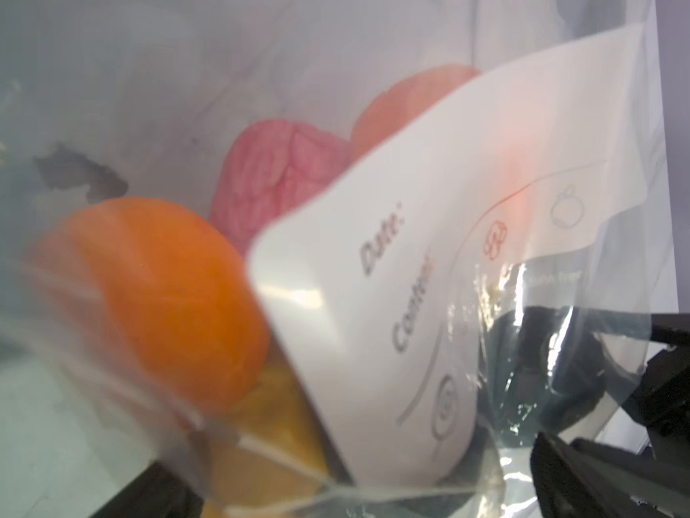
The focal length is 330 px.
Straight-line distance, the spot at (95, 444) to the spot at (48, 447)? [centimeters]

1.4

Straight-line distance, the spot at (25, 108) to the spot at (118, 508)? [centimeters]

12.7

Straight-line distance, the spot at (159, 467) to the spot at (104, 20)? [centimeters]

14.7

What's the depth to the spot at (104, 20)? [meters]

0.135

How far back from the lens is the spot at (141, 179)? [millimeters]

142

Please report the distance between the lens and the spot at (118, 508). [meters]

0.071

